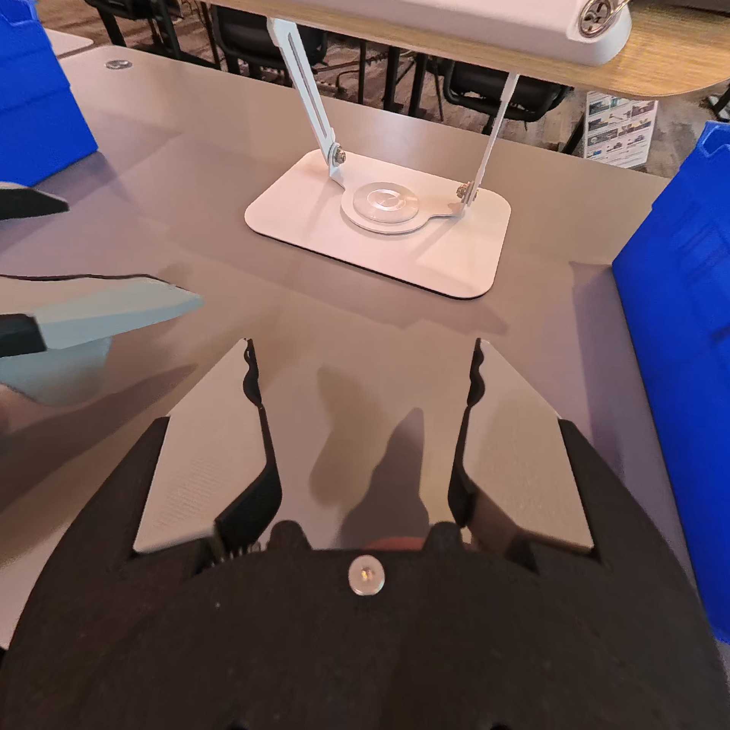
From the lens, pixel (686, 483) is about 0.164 metres away.
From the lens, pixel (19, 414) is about 0.171 metres away.
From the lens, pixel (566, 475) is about 0.071 metres away.
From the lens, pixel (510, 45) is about 0.128 metres away.
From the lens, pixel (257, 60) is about 1.519 metres away.
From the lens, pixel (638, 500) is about 0.169 metres away.
